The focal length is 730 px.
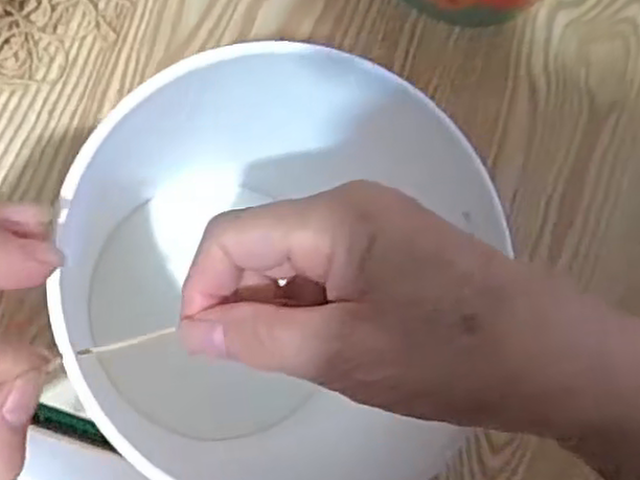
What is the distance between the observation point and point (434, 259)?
20.9 centimetres

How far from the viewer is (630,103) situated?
471mm

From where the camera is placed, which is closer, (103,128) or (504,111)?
(103,128)

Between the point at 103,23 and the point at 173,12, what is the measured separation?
0.039m

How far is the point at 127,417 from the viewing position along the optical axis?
13.42 inches

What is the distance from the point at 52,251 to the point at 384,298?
0.095 meters

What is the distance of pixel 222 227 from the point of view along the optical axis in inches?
9.28

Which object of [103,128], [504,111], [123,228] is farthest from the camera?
[504,111]

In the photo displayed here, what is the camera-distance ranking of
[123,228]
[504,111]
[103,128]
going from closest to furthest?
[103,128] → [123,228] → [504,111]

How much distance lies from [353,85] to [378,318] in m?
0.108

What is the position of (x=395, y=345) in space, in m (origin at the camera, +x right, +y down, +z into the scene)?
(0.020, 0.030, 0.209)

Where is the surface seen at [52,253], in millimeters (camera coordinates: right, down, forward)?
(-77, 4, 199)

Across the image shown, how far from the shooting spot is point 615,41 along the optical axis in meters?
0.476

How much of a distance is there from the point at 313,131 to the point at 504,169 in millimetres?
166

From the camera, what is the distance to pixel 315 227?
0.716ft

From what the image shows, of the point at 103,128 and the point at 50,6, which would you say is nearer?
the point at 103,128

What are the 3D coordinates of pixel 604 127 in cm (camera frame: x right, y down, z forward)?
(16.4, -6.5, 46.3)

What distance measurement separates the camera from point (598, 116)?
1.521ft

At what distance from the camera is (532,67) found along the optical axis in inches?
17.92

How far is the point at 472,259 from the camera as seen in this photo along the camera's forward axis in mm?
210

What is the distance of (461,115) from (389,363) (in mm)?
265

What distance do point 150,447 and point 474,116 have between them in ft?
0.859
